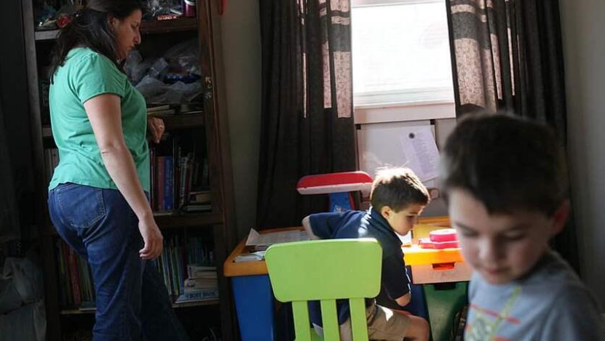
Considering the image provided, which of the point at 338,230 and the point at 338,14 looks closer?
the point at 338,230

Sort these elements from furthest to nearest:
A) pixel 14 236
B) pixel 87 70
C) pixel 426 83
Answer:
pixel 426 83, pixel 14 236, pixel 87 70

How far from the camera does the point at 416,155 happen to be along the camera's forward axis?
291 centimetres

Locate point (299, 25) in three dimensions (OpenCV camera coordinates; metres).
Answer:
(-0.01, -0.56, 2.82)

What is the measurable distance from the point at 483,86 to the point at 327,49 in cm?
62

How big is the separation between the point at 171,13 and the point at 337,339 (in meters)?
1.28

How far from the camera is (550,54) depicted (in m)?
2.81

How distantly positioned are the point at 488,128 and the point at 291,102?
2005 millimetres

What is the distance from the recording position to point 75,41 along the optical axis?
1.99m

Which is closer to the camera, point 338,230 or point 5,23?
point 338,230

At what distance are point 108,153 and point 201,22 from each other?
31.6 inches

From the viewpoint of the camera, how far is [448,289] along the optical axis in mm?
2485

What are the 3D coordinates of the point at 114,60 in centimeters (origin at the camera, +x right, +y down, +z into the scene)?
(-51, -30, 199)

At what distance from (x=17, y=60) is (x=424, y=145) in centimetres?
162

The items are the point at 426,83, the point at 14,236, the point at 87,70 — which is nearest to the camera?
the point at 87,70

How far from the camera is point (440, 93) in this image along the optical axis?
2.96 meters

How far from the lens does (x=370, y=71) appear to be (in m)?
2.98

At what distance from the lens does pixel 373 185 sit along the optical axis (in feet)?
7.29

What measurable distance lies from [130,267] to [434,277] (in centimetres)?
89

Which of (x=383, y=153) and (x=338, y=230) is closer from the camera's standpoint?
(x=338, y=230)

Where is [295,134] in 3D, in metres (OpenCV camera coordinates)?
(-0.03, -0.14, 2.84)

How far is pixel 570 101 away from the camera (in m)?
2.93

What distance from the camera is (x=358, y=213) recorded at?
2.17 m
